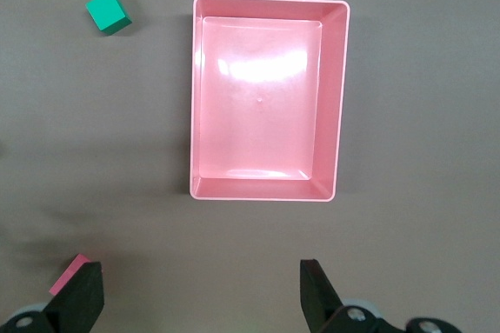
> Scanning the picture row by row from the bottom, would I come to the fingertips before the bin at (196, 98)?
yes
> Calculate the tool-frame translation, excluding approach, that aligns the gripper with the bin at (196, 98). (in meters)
left by 0.03, up by 0.09
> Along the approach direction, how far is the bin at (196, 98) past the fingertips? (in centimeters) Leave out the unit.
43
